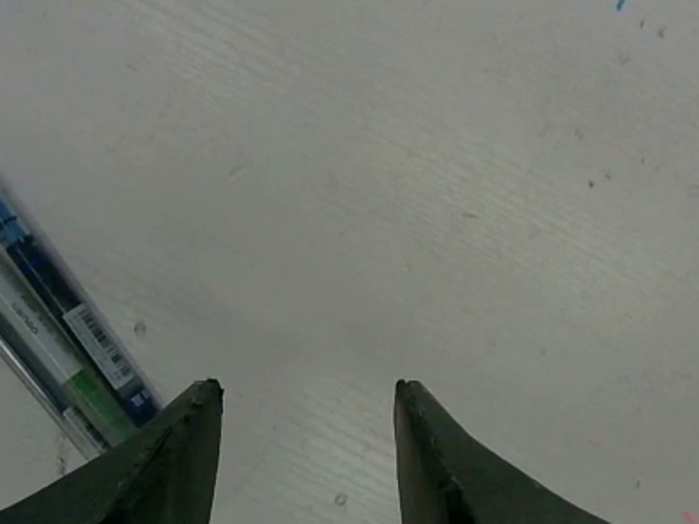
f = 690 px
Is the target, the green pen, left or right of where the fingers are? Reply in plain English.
Left.
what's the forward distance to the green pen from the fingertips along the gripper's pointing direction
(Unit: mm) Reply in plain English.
53 mm forward.
